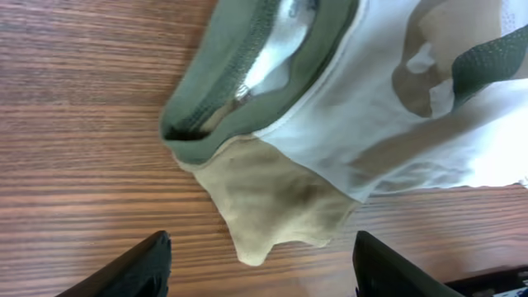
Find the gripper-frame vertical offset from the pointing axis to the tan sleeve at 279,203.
down 3.3 centimetres
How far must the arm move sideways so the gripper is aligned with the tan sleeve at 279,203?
right 1.0 centimetres
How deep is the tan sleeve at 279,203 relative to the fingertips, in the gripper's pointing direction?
around 6.7 centimetres
